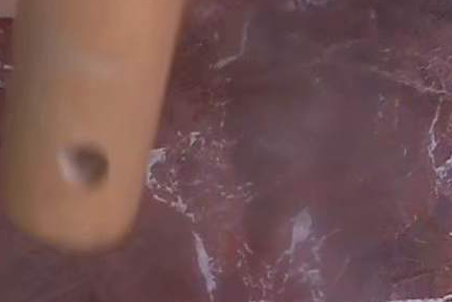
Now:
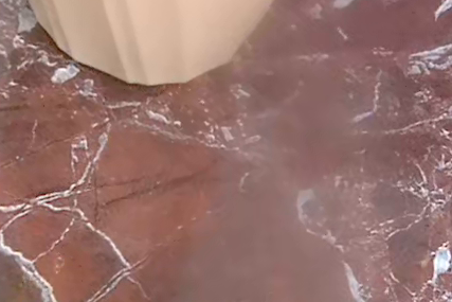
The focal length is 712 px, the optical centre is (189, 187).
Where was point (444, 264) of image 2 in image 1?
[303, 232]
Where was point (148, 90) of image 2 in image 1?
out of view
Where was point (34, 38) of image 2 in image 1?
out of view
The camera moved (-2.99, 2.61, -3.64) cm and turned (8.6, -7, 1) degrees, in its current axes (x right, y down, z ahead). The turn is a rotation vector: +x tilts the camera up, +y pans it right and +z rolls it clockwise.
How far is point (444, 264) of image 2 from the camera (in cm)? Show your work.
Same point in image 1: (303, 232)
Lens distortion: small, but non-square pixels can throw off triangulation
Depth ≈ 30.6 cm
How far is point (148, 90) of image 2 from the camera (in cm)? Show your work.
Same point in image 1: out of view, so can't triangulate
Depth ≈ 31.7 cm
